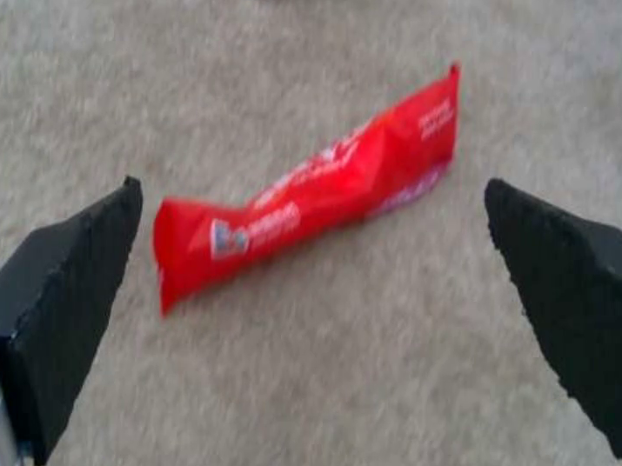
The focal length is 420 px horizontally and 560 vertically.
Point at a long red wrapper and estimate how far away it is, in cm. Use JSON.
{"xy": [392, 159], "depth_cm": 27.5}
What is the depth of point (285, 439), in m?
0.203
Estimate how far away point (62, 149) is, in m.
0.289
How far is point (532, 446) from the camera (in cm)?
21.2
